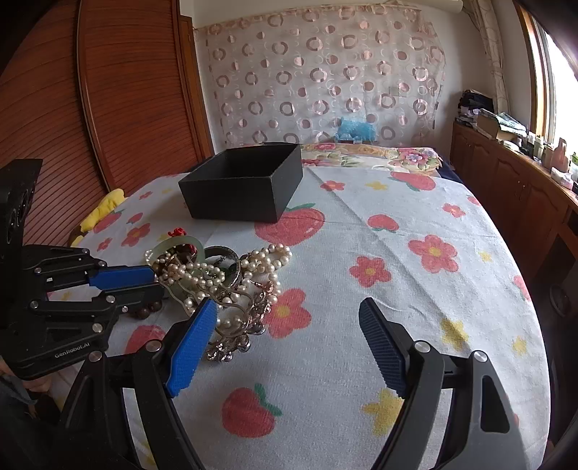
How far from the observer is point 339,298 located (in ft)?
0.530

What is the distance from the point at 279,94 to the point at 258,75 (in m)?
0.295

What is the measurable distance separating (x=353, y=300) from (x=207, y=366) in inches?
4.55

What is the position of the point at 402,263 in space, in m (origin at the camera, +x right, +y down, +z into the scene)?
(0.102, 0.017, 0.179)

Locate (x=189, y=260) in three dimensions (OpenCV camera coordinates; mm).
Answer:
(-93, 16, 196)

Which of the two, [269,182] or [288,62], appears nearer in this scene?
[269,182]

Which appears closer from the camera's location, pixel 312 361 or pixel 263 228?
pixel 312 361

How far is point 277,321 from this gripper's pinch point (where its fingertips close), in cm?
3.1

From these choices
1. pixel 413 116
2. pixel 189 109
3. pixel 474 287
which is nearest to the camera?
pixel 474 287

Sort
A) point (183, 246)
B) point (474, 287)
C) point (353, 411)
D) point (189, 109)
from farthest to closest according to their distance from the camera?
1. point (189, 109)
2. point (183, 246)
3. point (474, 287)
4. point (353, 411)

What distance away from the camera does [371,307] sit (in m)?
0.097

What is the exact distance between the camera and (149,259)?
0.621ft

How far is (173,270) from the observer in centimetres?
15.9

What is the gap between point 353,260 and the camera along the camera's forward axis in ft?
0.625

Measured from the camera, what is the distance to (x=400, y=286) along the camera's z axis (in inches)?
6.30

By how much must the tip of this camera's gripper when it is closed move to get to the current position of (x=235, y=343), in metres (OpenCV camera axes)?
(-0.035, 0.029, 0.003)

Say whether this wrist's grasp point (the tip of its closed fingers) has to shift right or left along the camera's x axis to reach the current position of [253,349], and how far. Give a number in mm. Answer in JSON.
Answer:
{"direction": "left", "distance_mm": 24}

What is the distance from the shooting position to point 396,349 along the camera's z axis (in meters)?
0.069

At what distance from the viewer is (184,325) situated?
84mm

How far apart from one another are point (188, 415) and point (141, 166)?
1138 millimetres

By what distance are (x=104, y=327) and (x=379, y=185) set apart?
13.42 inches

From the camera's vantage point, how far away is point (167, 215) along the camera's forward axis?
304 millimetres

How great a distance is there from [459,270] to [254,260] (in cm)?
18.9

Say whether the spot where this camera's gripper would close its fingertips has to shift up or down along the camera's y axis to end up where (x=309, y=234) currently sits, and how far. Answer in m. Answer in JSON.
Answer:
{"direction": "up", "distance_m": 0.046}

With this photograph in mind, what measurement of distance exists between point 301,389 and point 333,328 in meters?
0.049

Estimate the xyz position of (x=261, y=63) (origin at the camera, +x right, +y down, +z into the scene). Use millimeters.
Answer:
(-250, -1666, 1552)

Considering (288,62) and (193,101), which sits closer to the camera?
(193,101)
